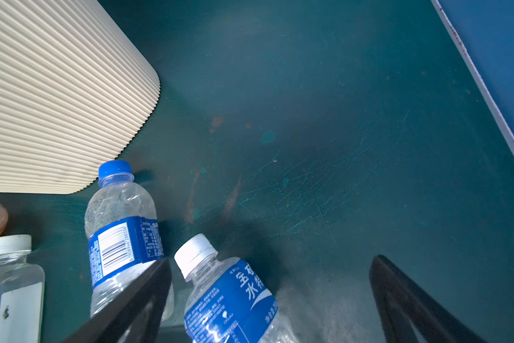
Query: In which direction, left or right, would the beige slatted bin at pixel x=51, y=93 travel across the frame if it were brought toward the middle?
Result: Right
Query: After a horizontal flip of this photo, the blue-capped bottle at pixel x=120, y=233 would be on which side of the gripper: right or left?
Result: Right
